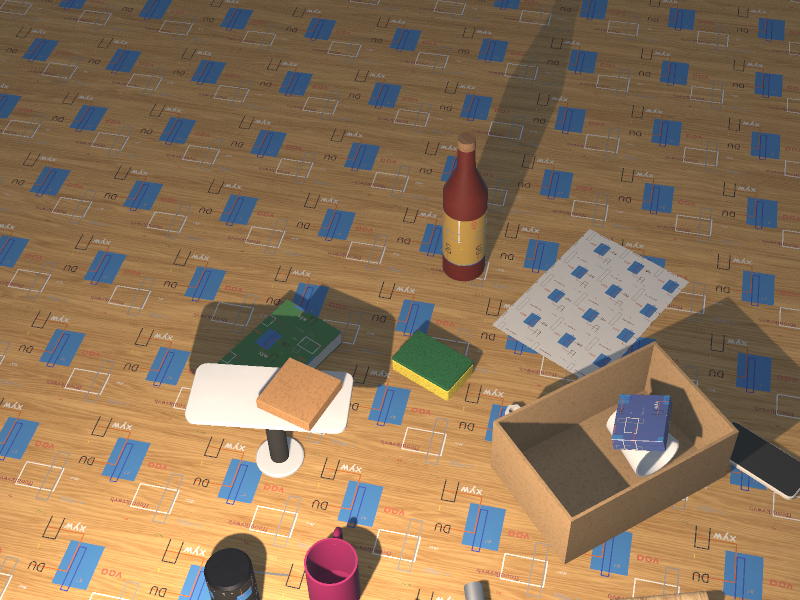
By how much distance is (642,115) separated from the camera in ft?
8.034

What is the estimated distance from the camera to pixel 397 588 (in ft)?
5.803

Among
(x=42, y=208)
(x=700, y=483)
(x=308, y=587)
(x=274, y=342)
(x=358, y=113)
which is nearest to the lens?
(x=308, y=587)

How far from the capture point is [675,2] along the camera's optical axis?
106.24 inches

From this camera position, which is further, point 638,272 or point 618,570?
point 638,272

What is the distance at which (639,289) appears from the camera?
2.141 metres

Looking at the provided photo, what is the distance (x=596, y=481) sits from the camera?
1.878 metres

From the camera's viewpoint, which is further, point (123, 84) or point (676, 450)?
point (123, 84)

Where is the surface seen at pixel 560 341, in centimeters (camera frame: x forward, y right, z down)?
(206.7, 27.2, 7.0)

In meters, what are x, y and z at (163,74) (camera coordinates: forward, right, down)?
(2.568, -0.498, -0.475)

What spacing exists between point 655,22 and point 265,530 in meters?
1.464

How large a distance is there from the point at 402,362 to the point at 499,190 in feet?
1.564

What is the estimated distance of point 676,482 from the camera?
180.0cm

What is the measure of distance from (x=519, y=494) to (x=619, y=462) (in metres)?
0.178

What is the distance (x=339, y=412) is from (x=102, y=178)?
0.857 m

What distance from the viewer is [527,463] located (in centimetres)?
176.4

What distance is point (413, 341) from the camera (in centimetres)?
203.2
